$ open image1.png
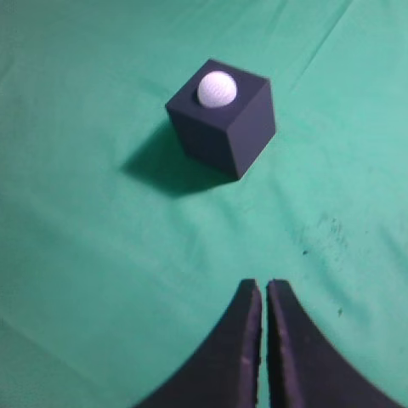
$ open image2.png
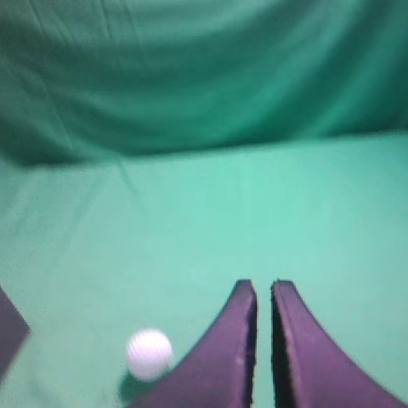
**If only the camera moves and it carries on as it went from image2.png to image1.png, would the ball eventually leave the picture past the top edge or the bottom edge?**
The top edge

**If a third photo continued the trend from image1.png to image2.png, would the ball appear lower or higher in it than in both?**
Lower

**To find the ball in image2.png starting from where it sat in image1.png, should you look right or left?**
Left

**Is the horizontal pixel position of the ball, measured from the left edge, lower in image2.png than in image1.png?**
Yes

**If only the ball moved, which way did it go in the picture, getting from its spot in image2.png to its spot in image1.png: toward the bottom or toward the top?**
Toward the top

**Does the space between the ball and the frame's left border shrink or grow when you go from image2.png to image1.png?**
Grow

